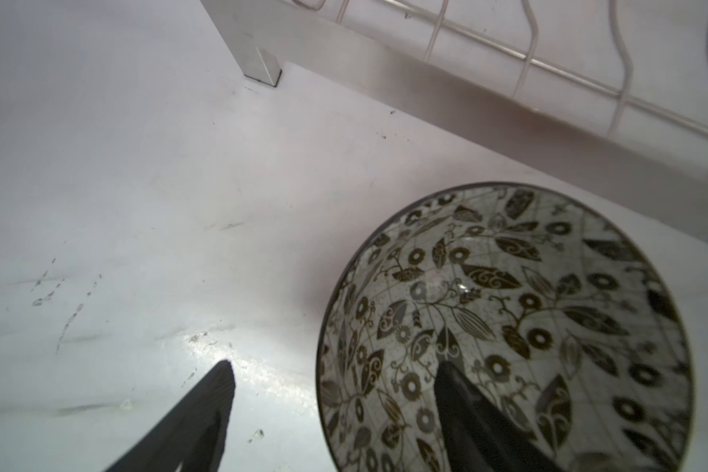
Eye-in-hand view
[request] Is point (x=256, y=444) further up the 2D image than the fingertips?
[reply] no
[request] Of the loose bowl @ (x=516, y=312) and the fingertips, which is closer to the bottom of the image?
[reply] the fingertips
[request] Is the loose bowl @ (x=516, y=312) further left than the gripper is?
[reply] no
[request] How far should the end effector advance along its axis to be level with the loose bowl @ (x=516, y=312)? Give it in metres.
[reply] approx. 0.029 m
